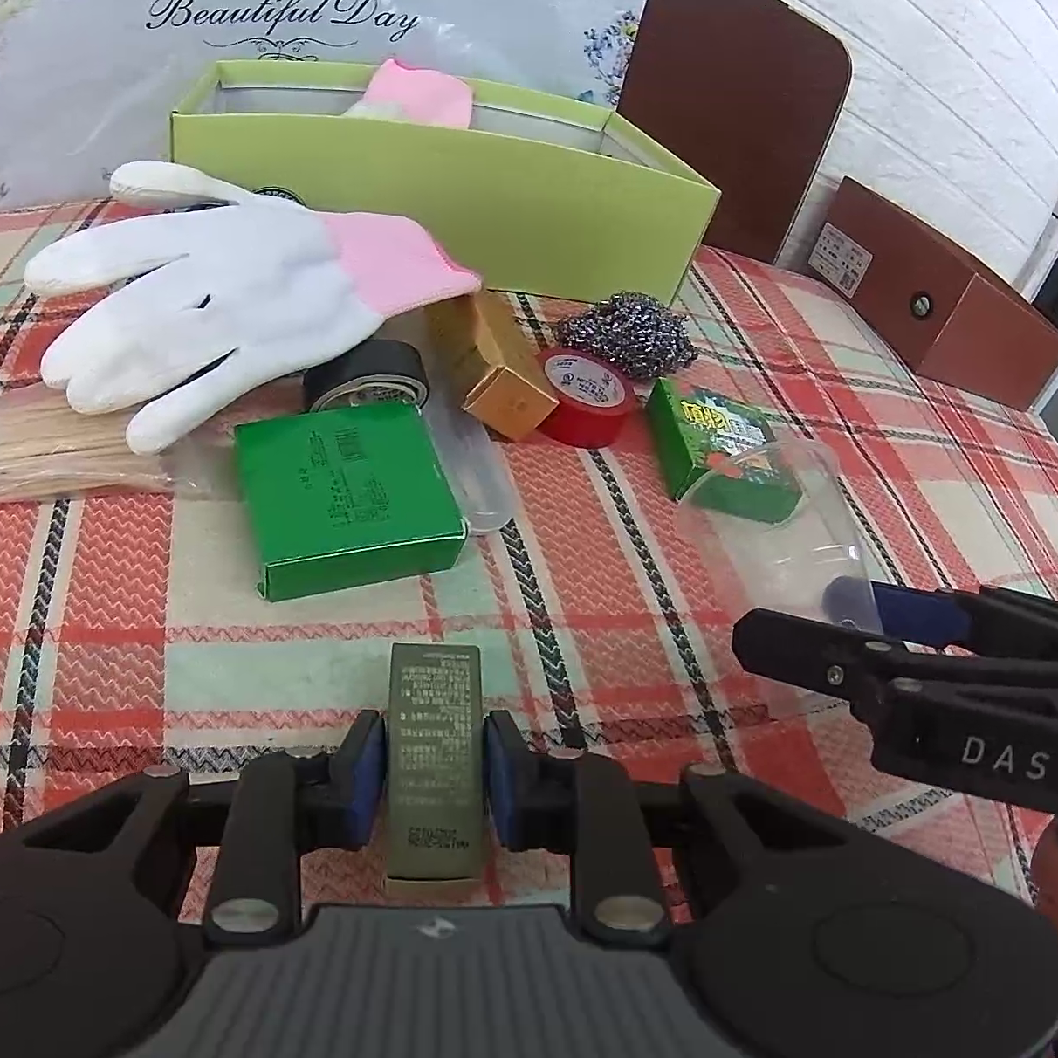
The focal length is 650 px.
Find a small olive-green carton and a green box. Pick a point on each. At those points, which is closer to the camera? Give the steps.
Small olive-green carton: at (434, 720), depth ≈ 14.2 cm
Green box: at (349, 493), depth ≈ 19.7 cm
Depths: 14.2 < 19.7
Closer: small olive-green carton
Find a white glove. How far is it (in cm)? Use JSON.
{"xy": [236, 284], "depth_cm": 19.9}
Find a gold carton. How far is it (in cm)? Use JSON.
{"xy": [498, 371], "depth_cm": 22.4}
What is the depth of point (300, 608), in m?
0.191
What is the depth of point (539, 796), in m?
0.099
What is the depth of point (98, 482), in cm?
19.3
